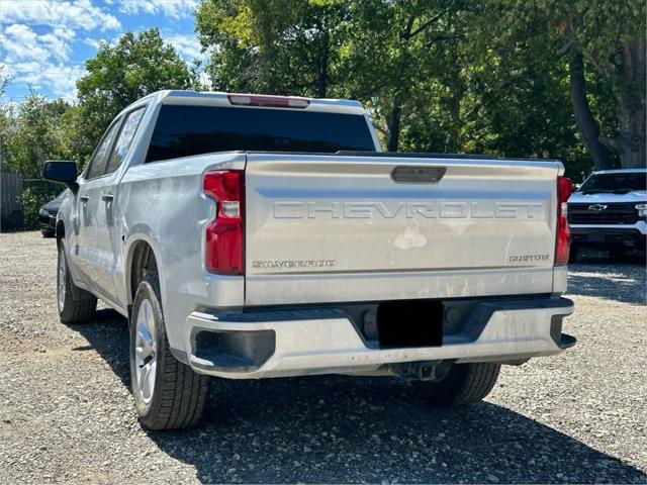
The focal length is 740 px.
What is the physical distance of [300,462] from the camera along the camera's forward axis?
12.5 ft

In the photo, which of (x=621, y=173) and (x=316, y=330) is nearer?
(x=316, y=330)

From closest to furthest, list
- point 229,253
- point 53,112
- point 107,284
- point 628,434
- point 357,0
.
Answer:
point 229,253 < point 628,434 < point 107,284 < point 357,0 < point 53,112

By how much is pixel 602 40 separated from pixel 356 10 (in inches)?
355

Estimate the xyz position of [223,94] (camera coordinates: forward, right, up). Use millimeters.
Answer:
(5188, -701, 1042)

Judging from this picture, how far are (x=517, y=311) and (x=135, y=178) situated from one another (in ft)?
7.99

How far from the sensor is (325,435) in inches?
165

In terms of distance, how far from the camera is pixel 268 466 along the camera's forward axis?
375 centimetres

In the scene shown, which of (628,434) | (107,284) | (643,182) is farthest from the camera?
(643,182)

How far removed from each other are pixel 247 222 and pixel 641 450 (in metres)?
2.61

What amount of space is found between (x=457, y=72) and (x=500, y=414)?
2029cm

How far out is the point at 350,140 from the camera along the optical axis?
5.65m

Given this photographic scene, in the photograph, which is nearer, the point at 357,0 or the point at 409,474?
the point at 409,474

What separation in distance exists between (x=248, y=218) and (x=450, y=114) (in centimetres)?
2518

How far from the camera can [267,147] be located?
17.6 feet

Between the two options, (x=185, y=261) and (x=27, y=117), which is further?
(x=27, y=117)

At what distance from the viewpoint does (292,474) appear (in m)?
3.65

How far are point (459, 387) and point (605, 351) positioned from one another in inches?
100

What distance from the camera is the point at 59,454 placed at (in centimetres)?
391

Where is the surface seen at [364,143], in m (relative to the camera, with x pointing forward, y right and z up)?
(5.67, 0.31, 0.76)

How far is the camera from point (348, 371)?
3.56 meters

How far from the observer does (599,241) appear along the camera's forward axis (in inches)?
536

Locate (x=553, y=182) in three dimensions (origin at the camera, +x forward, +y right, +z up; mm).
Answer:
(4031, 1258, 329)
